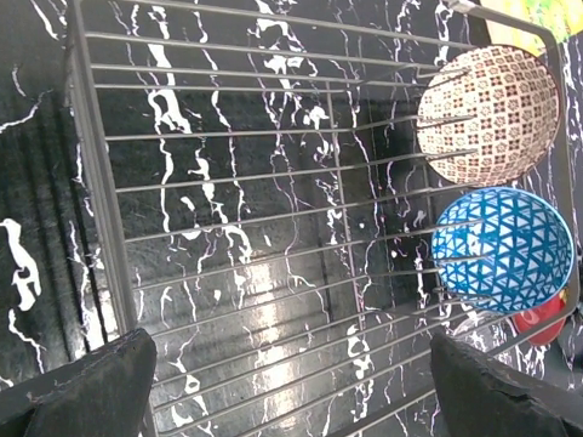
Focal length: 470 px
**Say whether the arm needs to shift left or right to align with the tan-red patterned bowl located at 508,91.**
right

**Say whether the arm needs to shift left or right to align with the blue patterned bowl located at 521,234.**
right

**How much more forward travel do the fingers need to be level with the tan-red patterned bowl located at 508,91?**
28.9 cm

**Work out how far the gripper fingertips are from the dish rack located at 297,310.**
23.8 cm

